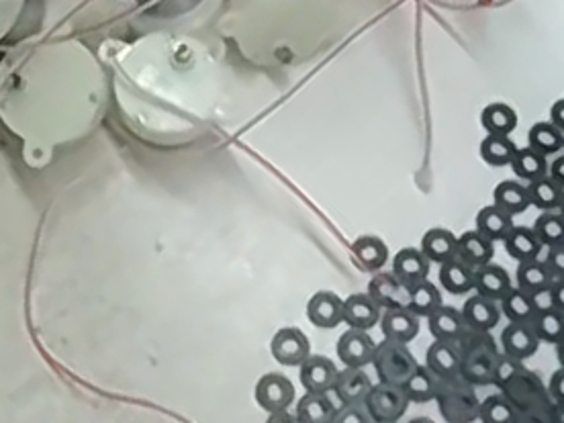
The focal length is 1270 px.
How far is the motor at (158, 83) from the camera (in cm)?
37.7
